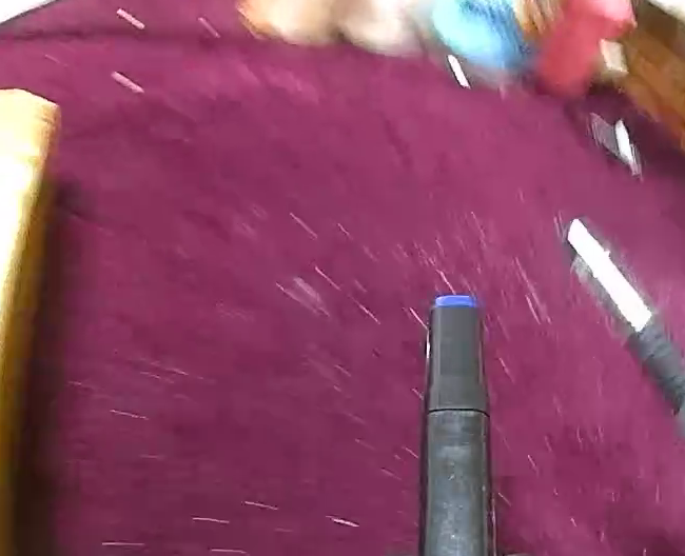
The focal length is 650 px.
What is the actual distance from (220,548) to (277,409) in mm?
57

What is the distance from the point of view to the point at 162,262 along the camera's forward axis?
0.262 m

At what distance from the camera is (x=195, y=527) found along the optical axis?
17.6cm

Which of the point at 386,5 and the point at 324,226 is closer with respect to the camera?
the point at 324,226

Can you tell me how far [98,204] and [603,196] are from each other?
0.332 meters

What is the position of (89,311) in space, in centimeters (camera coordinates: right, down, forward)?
(-9.5, 0.9, 23.1)

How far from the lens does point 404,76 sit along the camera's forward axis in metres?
0.495

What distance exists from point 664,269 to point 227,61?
32.4 cm

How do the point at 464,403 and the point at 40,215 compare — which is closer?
the point at 464,403

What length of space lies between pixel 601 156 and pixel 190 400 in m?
0.409

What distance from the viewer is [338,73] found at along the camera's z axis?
464mm

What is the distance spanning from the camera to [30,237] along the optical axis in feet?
0.730

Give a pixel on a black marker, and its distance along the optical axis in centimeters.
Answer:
(455, 498), 12.1 centimeters

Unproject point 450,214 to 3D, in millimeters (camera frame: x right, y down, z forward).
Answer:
(58, -35, 352)

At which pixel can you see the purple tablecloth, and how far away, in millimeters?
(276, 266), 277 millimeters

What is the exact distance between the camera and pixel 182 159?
0.324 metres

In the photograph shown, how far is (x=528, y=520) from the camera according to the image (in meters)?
0.207

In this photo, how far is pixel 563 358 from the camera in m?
0.282
